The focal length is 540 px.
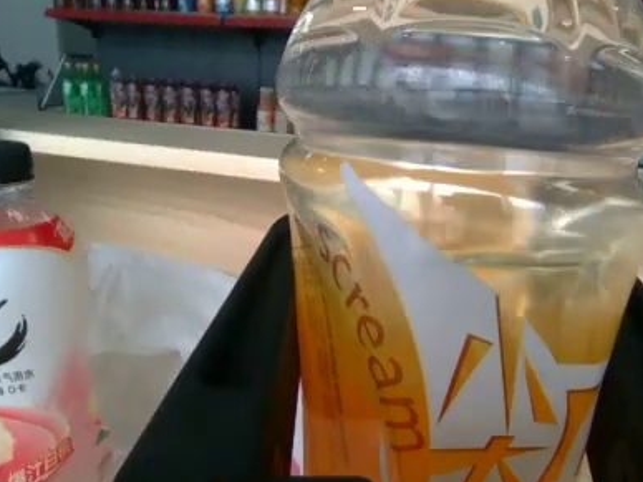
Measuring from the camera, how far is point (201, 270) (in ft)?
1.358

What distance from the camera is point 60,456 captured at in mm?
299

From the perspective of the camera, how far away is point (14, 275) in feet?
0.860

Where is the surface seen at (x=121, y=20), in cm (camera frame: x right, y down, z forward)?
(-61.2, -68.5, 179.2)

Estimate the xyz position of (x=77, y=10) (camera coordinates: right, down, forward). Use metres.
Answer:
(-0.762, -0.728, 1.838)

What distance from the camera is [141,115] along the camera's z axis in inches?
70.86

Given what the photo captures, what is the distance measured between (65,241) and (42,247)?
14 millimetres

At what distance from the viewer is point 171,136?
0.543 m

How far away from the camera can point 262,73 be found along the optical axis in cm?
182.7

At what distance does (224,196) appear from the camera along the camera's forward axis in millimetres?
579

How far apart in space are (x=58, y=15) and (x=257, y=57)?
2.114ft

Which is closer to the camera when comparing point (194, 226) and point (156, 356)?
point (156, 356)

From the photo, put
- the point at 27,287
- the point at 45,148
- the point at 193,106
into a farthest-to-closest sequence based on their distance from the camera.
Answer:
the point at 193,106 > the point at 45,148 > the point at 27,287

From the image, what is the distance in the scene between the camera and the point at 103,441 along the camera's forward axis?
1.060 feet

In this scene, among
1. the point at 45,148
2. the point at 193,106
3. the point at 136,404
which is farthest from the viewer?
the point at 193,106

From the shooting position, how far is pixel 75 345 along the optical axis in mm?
292

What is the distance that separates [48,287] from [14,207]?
0.130ft

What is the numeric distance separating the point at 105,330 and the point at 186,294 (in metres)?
0.058

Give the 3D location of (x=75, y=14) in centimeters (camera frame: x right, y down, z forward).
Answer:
(-76.8, -71.8, 183.9)

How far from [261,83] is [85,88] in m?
0.533

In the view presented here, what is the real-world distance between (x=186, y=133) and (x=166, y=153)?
86 millimetres

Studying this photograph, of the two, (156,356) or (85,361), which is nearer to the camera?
(85,361)

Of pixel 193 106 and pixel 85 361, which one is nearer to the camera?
pixel 85 361
